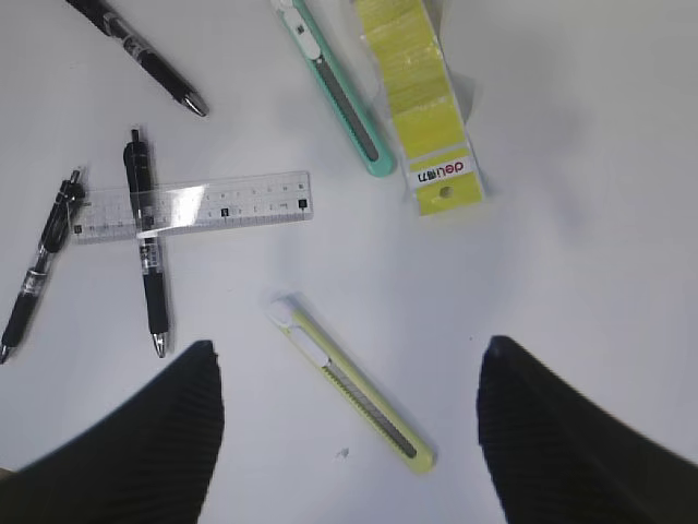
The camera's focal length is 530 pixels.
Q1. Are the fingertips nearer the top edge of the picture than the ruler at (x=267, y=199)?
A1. No

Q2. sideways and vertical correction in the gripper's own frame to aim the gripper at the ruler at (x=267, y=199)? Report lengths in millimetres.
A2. Left by 44 mm, down by 39 mm

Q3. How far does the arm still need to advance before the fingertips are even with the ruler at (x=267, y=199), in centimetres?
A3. 21.2 cm

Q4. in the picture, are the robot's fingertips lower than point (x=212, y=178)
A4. Yes

